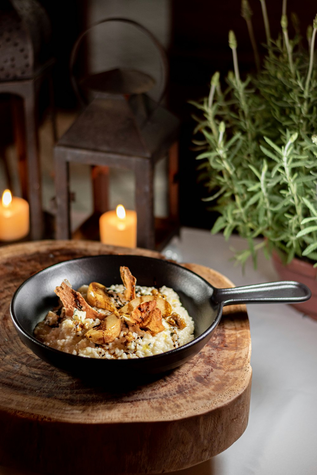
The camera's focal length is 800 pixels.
Prompt: The lit candle at pixel (x=119, y=227) or the black cast iron skillet, which one's closer?
Response: The black cast iron skillet

Prompt: The surface at (x=258, y=156) or the creamy risotto, which one's closer?
Response: The creamy risotto

Prompt: The surface at (x=94, y=269) or the surface at (x=129, y=371), which one's closer?
Response: The surface at (x=129, y=371)

Prompt: Determine whether the surface at (x=300, y=392) is positioned at a distance of less than 50 centimetres from the camera. True or false?
Response: False

Prompt: Roughly how far is the black cast iron skillet at pixel (x=148, y=276) from the creamy risotto at pixel (x=115, y=321) in the actual scene? Say it as you would aloud.
Response: Thirteen centimetres

Prompt: The surface at (x=258, y=156) and the lit candle at pixel (x=119, y=227): distance? Say it as you would aloud.
Response: Twenty-four centimetres

